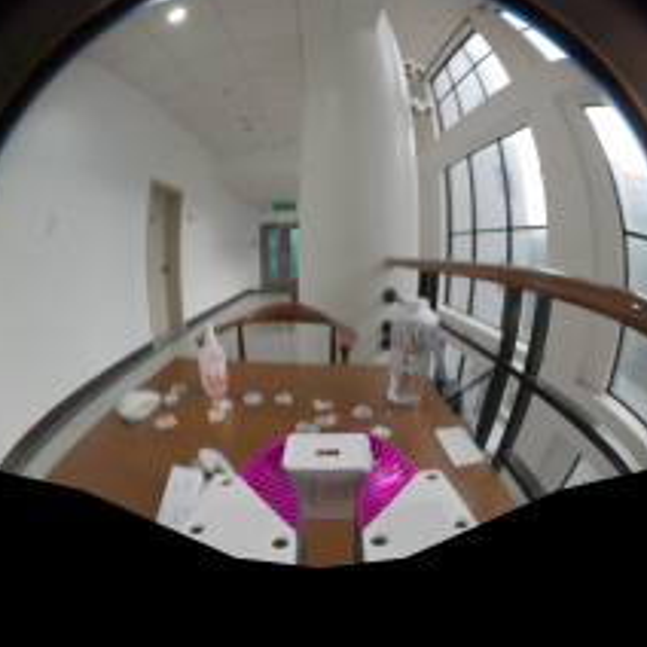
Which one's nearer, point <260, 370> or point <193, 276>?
Point <260, 370>
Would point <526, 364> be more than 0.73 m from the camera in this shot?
No
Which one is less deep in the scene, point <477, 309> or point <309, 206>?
Point <309, 206>
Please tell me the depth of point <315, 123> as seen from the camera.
1.45 m
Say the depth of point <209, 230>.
4.48 m
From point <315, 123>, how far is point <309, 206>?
0.64 m
